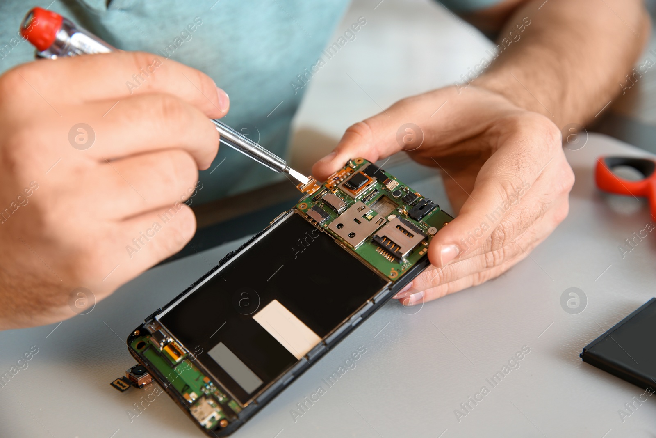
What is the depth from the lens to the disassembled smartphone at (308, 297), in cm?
48.4
